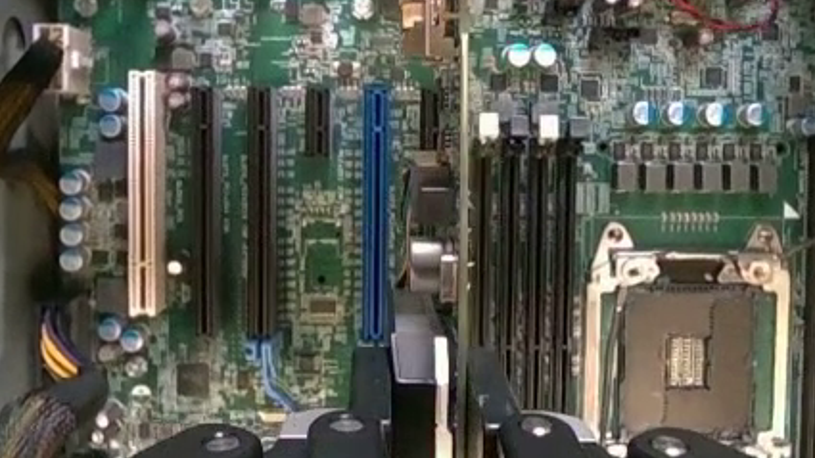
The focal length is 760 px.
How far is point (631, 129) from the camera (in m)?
0.275
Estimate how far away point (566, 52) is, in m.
0.275
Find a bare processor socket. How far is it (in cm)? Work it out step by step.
Position in the image: (687, 347)
Edges: (586, 339), (789, 342)
Size in pixels = sqrt((789 - 586)^2 + (342 - 339)^2) = 203 px
True size: about 7.6 cm
Depth = focal length * true size / size in pixels = 760 * 7.6 / 203 = 28.5 cm
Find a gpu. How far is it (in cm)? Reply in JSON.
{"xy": [424, 449], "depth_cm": 13.2}
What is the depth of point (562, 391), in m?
0.274
